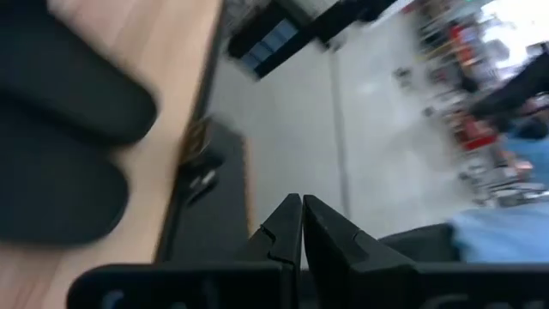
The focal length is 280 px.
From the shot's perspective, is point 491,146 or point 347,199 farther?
point 491,146

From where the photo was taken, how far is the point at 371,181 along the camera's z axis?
248.4cm

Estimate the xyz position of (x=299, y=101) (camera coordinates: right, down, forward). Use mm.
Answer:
(172, -418, 2087)

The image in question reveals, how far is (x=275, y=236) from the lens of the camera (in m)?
0.07

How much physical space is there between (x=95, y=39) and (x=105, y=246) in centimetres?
19.5

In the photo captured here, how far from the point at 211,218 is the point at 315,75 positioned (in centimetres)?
230.3

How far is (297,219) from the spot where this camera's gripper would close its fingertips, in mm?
28

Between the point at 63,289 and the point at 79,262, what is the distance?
18 millimetres

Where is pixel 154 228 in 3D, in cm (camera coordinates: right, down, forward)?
(-10.8, 6.3, 24.5)

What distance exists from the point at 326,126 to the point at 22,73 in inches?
84.49

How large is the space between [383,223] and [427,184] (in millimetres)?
1670

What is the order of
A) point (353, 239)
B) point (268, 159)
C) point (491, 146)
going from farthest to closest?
point (491, 146) > point (268, 159) > point (353, 239)

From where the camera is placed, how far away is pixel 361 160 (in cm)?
249.1

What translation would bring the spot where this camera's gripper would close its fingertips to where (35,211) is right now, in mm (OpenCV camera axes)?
(-161, 15, 62)

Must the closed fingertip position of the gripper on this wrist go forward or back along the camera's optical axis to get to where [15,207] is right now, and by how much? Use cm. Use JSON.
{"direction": "forward", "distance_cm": 5.6}

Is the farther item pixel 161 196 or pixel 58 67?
pixel 161 196

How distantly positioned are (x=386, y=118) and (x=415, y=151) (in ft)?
2.52

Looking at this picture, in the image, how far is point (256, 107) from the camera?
171.1 centimetres

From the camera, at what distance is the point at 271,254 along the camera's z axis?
61mm

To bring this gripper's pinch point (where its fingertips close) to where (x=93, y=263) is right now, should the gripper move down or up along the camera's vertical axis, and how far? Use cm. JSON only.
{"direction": "down", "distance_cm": 5.9}

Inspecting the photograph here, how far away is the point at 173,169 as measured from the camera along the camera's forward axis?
277 mm

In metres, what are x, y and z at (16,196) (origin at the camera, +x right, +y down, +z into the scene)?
(-0.159, 0.024, 0.168)

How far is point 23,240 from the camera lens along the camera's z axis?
16.4 centimetres

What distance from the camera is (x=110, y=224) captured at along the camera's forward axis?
0.652 feet

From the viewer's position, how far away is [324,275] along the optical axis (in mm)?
75

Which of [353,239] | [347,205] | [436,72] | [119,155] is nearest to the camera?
[353,239]

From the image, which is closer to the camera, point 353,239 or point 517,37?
point 353,239
